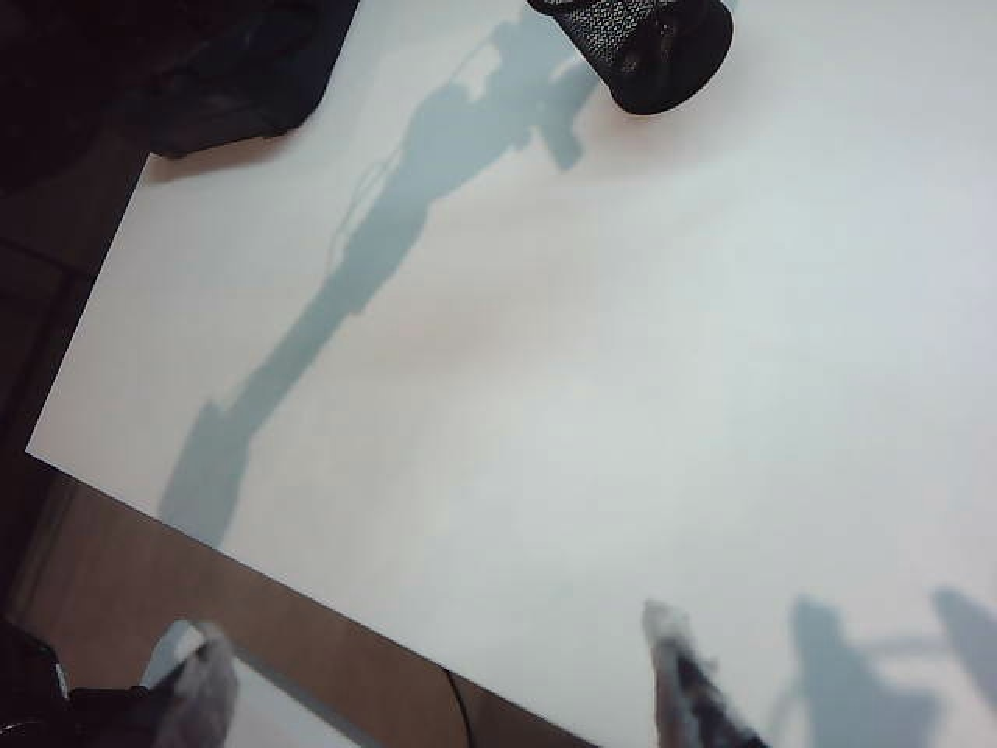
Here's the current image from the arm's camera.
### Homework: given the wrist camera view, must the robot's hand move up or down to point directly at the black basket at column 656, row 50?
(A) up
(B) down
(A) up

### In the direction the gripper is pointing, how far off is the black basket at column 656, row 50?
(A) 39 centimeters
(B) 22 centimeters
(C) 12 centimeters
(A) 39 centimeters

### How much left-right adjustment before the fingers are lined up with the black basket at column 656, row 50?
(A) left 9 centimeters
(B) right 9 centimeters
(B) right 9 centimeters

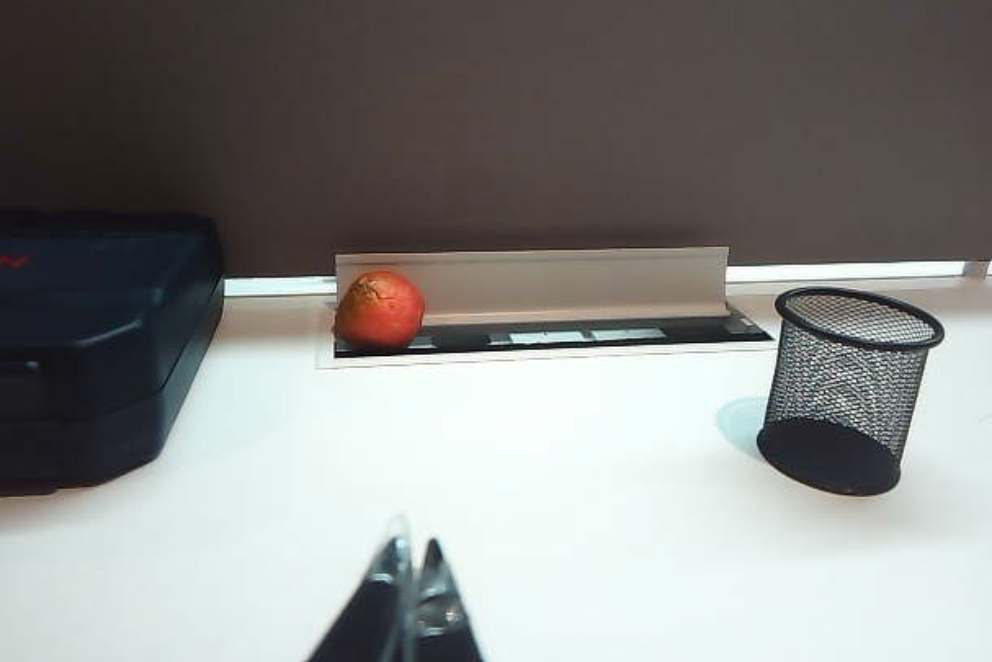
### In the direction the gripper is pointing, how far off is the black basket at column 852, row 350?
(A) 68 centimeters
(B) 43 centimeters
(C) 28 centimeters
(C) 28 centimeters

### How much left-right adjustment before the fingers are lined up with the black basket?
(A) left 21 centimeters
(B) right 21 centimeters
(B) right 21 centimeters

